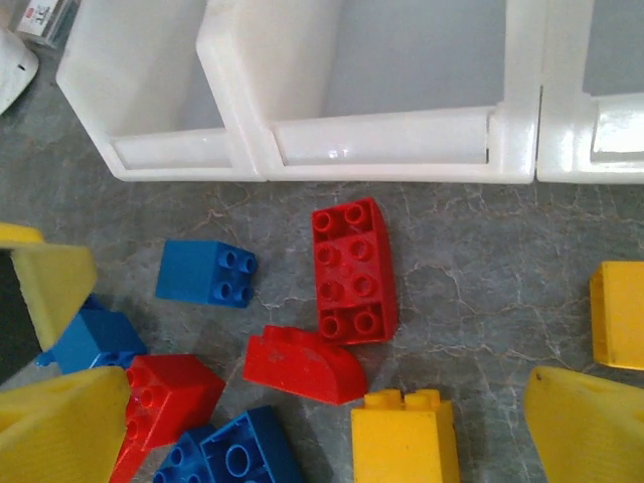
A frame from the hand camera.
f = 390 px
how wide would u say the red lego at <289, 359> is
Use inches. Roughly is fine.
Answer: 1in.
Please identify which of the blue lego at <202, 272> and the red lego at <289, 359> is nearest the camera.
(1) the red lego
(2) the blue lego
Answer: (1) the red lego
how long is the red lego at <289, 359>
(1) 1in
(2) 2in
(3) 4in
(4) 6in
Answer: (2) 2in
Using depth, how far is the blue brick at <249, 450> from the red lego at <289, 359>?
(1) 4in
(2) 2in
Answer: (2) 2in
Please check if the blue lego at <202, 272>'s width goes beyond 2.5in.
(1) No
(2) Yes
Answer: (1) No
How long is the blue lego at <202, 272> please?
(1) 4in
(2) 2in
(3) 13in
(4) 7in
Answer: (2) 2in
